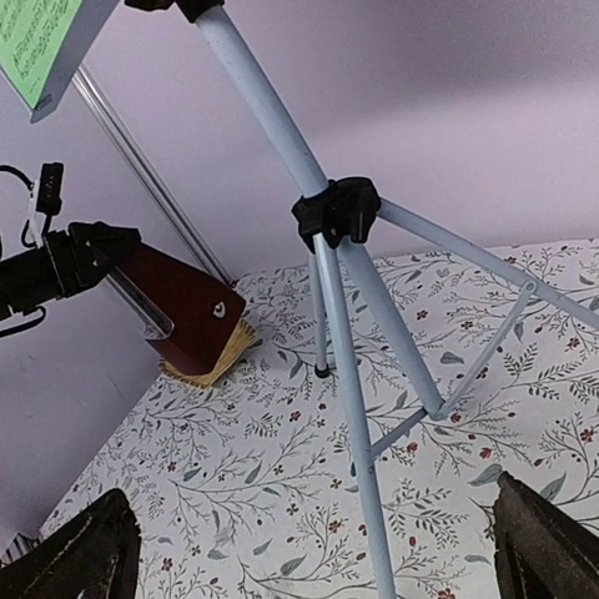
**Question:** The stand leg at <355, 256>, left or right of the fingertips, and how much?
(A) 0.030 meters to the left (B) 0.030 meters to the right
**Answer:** (B)

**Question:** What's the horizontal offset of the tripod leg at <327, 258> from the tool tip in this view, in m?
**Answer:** 0.010 meters to the right

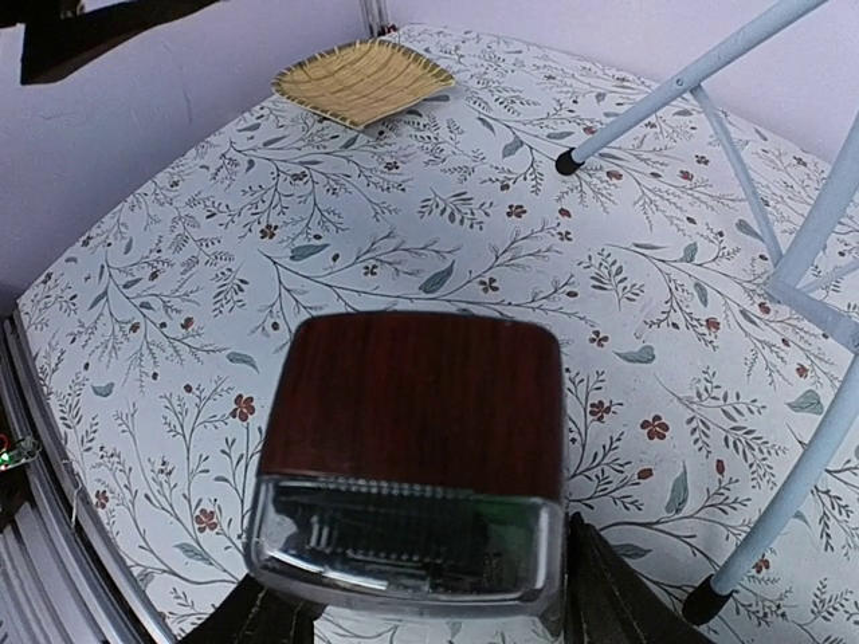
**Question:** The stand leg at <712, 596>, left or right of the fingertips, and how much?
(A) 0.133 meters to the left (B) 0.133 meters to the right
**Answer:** (B)

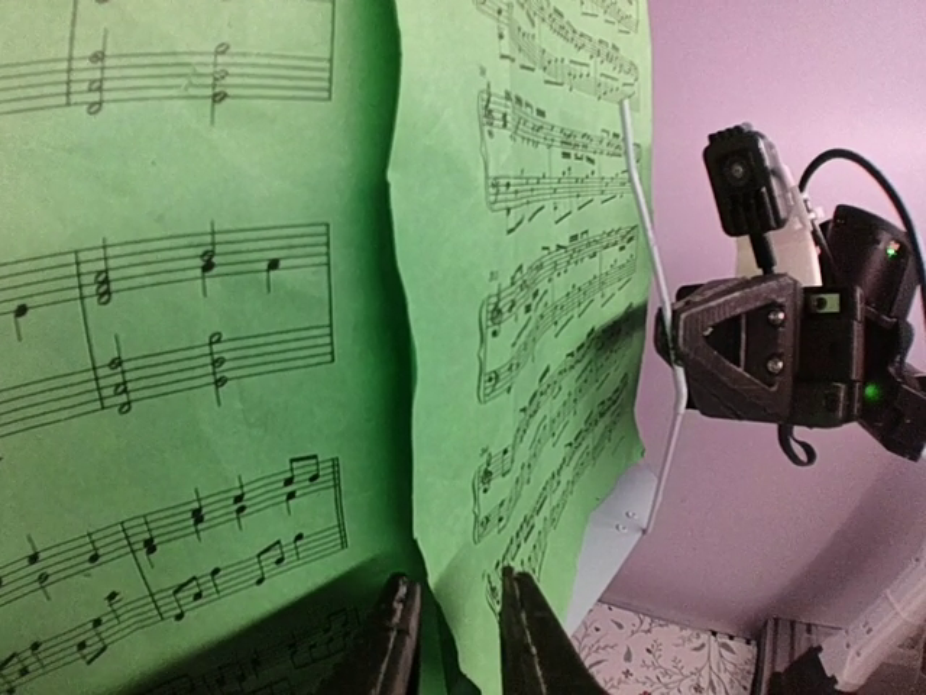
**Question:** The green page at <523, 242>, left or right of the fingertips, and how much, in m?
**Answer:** 0.016 meters to the right

